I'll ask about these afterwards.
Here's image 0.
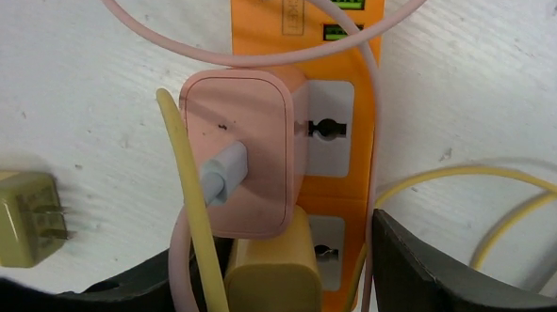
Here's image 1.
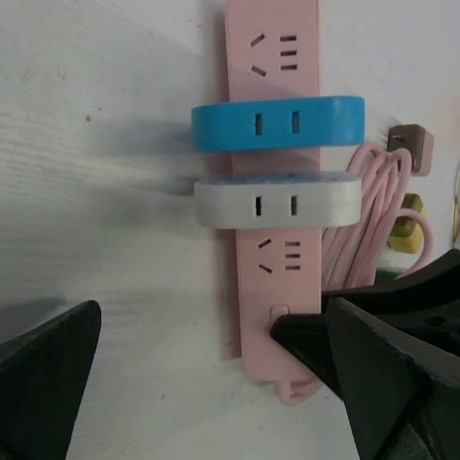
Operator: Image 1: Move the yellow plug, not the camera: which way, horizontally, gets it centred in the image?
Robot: left
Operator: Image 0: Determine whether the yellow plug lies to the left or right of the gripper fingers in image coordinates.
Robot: left
